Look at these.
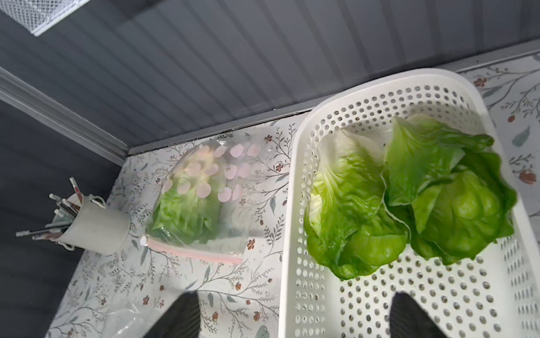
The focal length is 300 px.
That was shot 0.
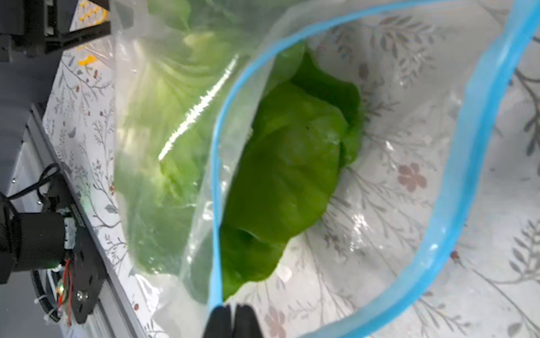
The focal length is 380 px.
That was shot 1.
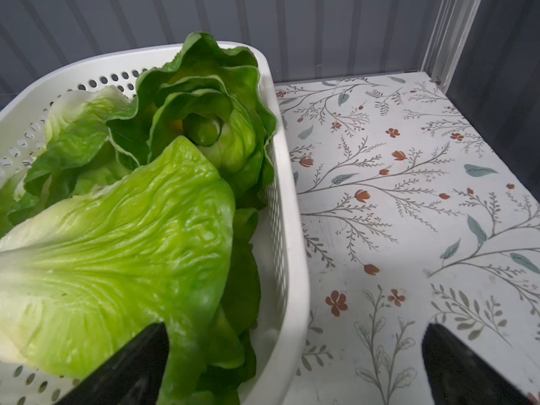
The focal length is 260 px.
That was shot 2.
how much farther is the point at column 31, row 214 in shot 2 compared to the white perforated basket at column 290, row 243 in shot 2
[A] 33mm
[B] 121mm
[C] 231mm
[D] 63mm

[D]

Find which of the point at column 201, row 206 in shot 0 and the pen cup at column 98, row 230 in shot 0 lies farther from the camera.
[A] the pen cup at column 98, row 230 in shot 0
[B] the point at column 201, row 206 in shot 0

[A]

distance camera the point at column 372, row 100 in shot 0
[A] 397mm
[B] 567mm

[A]

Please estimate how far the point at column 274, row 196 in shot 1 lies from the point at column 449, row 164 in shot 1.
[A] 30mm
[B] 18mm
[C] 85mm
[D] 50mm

[C]

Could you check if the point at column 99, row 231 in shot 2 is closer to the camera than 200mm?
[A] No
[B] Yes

[B]

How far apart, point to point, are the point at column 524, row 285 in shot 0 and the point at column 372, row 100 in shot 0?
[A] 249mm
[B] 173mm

[A]

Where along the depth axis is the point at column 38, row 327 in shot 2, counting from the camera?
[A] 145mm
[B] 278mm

[A]

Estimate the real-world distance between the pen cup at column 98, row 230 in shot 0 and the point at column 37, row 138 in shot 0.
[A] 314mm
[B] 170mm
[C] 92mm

[A]

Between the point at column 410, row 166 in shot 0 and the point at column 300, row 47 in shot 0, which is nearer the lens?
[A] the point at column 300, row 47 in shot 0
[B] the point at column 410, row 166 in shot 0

[B]

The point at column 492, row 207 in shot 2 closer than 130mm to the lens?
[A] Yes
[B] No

[B]

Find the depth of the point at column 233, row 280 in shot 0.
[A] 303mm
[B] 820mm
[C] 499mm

[C]

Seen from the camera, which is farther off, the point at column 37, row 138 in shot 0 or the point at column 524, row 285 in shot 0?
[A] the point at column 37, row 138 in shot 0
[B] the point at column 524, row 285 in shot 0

[A]

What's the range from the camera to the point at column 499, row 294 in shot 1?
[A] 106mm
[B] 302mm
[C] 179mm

[C]

